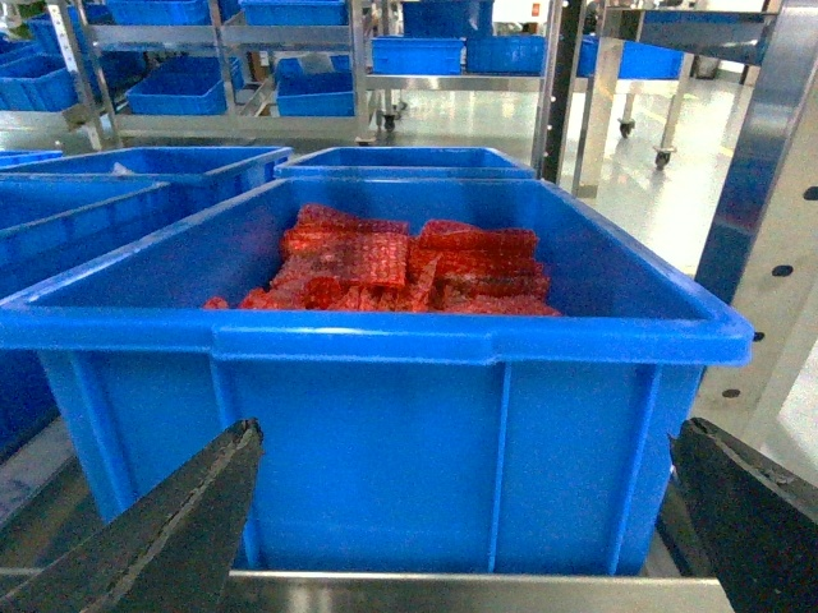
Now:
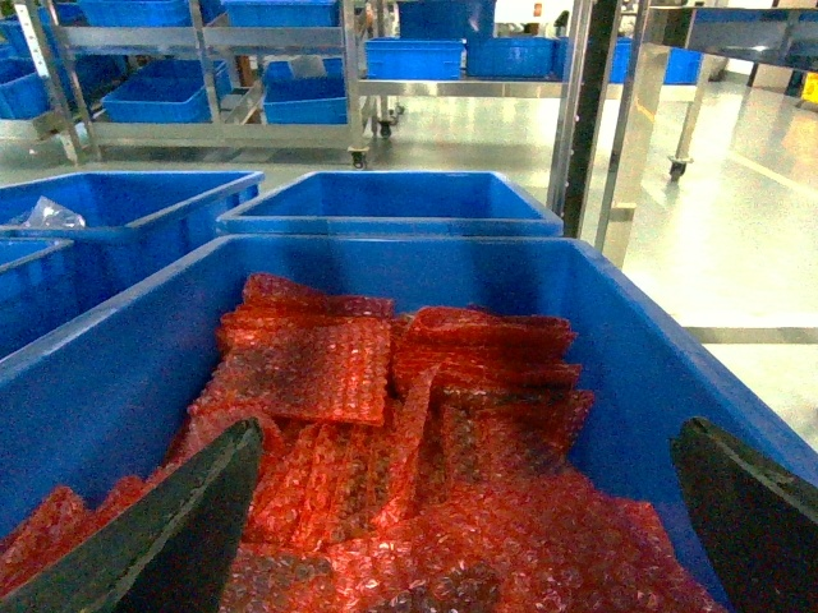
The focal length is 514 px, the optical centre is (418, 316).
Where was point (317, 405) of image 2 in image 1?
[360, 275]
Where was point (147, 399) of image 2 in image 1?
[246, 269]
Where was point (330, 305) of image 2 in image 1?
[362, 226]
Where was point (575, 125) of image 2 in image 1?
[551, 105]
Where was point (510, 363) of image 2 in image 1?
[492, 259]
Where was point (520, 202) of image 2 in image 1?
[505, 162]
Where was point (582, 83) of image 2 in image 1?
[555, 70]
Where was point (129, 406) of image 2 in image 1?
[238, 269]
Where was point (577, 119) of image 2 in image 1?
[552, 100]
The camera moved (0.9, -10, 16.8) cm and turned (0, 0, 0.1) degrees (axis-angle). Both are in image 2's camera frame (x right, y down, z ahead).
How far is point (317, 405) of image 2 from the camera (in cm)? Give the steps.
In image 1: (360, 275)
Lens distortion: small
Corrected for the turn = (360, 275) rotated by (0, 0, -0.1) degrees = (360, 275)
Disparity in y = 275 - 405 = -130 px
Pixels from centre = 275 - 316 = -41 px
Depth = (focal length * move down - pixels from centre * move ahead) / disparity = (514 * (-10) - (-41) * 16.8) / (-130) = (-5140 - (-688.8)) / (-130) = -4451.2 / (-130) = 34.2 cm
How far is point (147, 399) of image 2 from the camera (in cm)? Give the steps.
In image 1: (246, 269)
Lens distortion: small
Corrected for the turn = (246, 269) rotated by (0, 0, -0.1) degrees = (246, 269)
Disparity in y = 269 - 399 = -130 px
Pixels from centre = 269 - 316 = -47 px
Depth = (focal length * move down - pixels from centre * move ahead) / disparity = (514 * (-10) - (-47) * 16.8) / (-130) = (-5140 - (-789.6)) / (-130) = -4350.4 / (-130) = 33.5 cm
